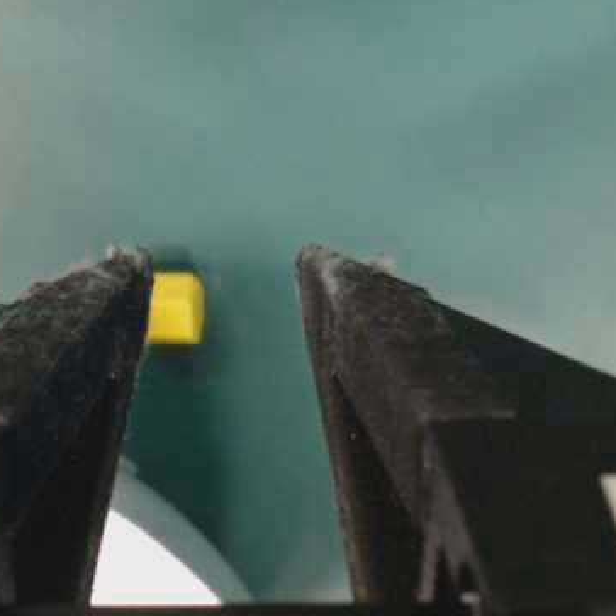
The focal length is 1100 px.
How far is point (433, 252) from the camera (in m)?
0.228
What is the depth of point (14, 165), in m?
0.232
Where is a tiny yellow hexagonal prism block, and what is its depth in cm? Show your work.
Location: (177, 301)
Opposite edges: (174, 343), (177, 271)
Size in pixels = √((177 − 174)² + (343 − 271)²) = 72 px
Actual size ≈ 1.5 cm
Distance from the camera = focal length × actual size / size in pixels = 1100 × 1.5 / 72 = 22.9 cm
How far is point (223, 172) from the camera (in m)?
0.228
